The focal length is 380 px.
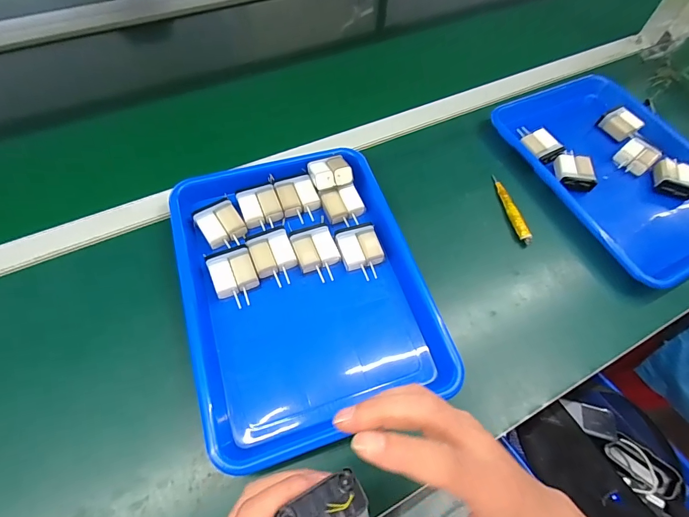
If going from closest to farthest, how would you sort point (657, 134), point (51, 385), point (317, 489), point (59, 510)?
point (317, 489) → point (59, 510) → point (51, 385) → point (657, 134)

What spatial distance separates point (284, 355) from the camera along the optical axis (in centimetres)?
39.6

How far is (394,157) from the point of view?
0.574 metres

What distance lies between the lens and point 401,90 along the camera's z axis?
126.1 cm

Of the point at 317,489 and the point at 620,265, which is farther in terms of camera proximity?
the point at 620,265

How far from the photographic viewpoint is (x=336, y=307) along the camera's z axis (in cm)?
42.3

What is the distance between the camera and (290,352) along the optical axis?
39.8cm

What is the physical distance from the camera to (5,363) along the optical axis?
38.8 cm

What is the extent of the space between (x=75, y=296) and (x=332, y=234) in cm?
30.0

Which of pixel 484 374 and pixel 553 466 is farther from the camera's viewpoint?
pixel 553 466

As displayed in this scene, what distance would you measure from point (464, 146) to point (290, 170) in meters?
0.273

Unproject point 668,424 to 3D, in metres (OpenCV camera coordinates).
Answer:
(0.923, 0.471, 1.082)

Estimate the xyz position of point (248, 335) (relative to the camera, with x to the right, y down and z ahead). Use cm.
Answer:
(-10.0, 8.0, 39.4)

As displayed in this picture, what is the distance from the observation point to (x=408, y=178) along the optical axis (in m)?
0.557

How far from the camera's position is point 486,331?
1.424 feet

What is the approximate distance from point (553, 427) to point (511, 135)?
1.592 ft

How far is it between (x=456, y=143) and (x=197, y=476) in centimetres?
53.6

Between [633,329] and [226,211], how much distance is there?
507 millimetres

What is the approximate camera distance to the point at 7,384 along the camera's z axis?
14.91 inches

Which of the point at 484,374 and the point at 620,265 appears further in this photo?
the point at 620,265

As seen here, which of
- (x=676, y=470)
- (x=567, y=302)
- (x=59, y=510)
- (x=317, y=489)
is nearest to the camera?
(x=317, y=489)

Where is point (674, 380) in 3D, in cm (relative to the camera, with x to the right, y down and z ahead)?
(69.9, 25.8, 80.5)

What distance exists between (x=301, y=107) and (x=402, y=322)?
1137 millimetres
